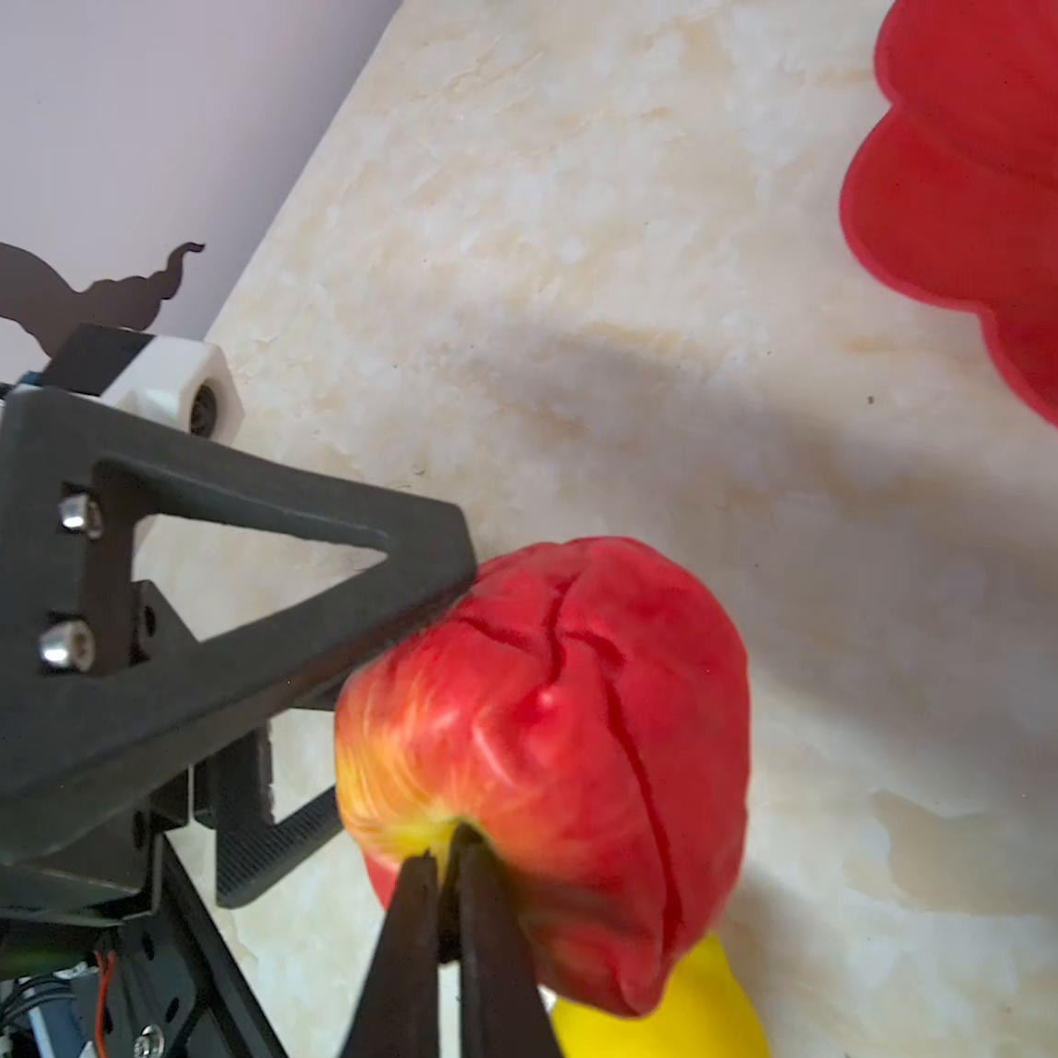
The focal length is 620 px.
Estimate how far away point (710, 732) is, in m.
0.095
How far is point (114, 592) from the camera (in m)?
0.101
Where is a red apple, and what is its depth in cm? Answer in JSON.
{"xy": [556, 720], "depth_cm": 8.6}
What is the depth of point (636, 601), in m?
0.100
